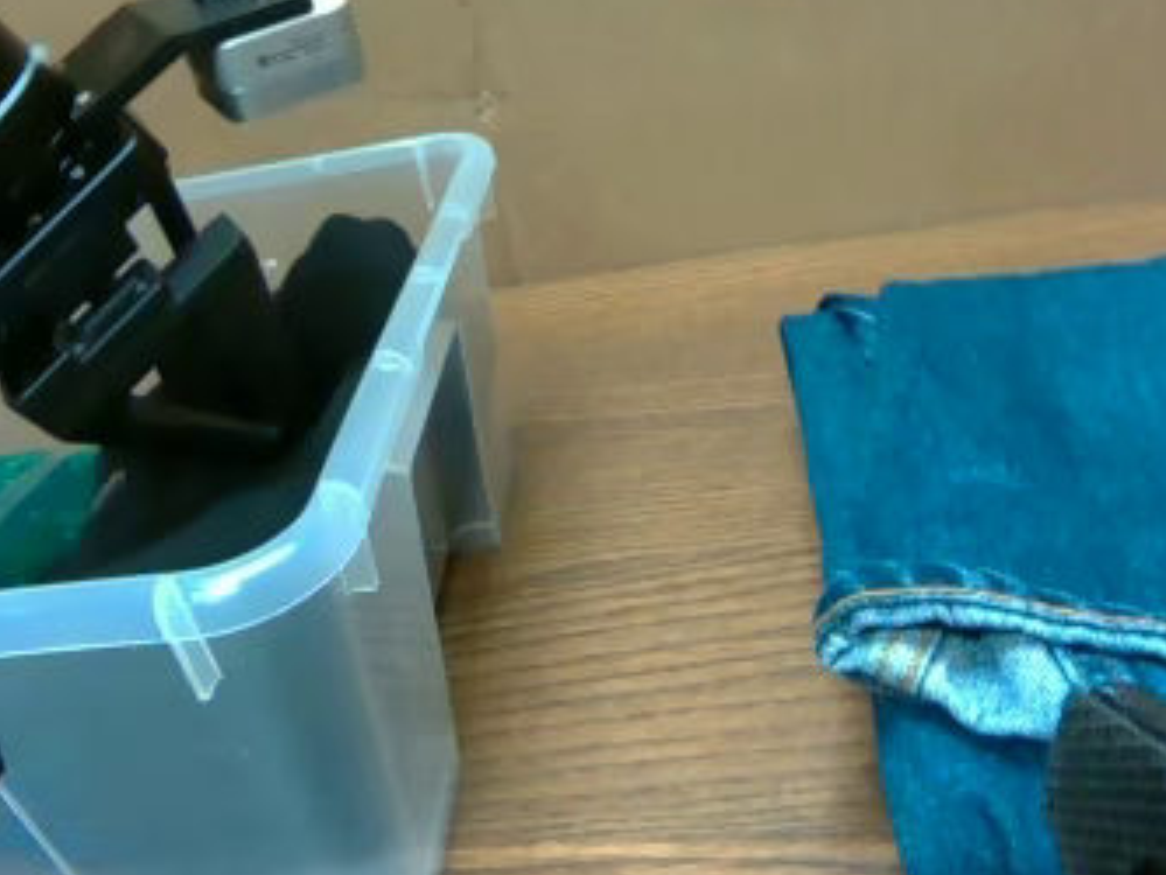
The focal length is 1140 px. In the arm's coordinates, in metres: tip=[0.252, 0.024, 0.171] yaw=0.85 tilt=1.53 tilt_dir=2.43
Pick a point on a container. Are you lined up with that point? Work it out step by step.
Container: pixel (222, 708)
Where the gripper would land if lowered straight down: below the image
Gap right in the image ~ -0.079 m
Gap up in the image ~ 0.099 m
Image right, in the arm's axes = (cos(yaw), sin(yaw)) = (cos(0.85), sin(0.85)) = (0.660, 0.751)
Image up, in the arm's axes = (-sin(yaw), cos(yaw)) = (-0.751, 0.660)
Move = gap right * image right + gap up * image up = -0.079 * (0.660, 0.751) + 0.099 * (-0.751, 0.660) = (-0.126, 0.006) m
Goal = tip + move = (0.252, 0.024) + (-0.126, 0.006) = (0.126, 0.030) m
Distance to move = sqrt((-0.126)**2 + 0.006**2) = 0.126 m
Lined up (within 0.02 m)? 0.126 >= 0.02, so no
